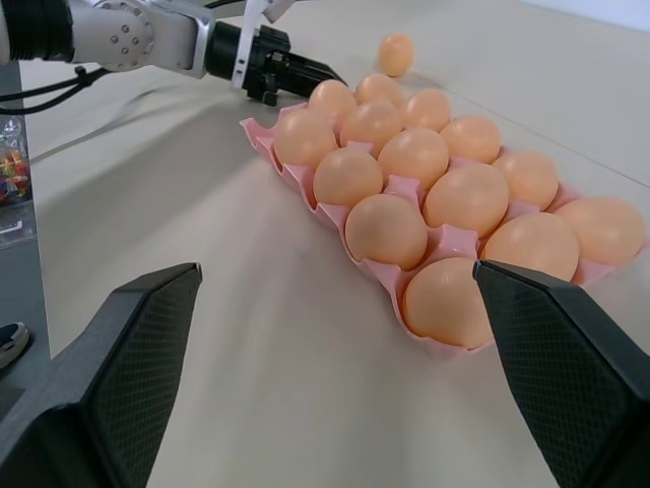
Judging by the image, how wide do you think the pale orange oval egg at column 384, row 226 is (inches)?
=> It's about 1.5 inches across.
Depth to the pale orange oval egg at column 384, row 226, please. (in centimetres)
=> 18.9 centimetres, roughly.
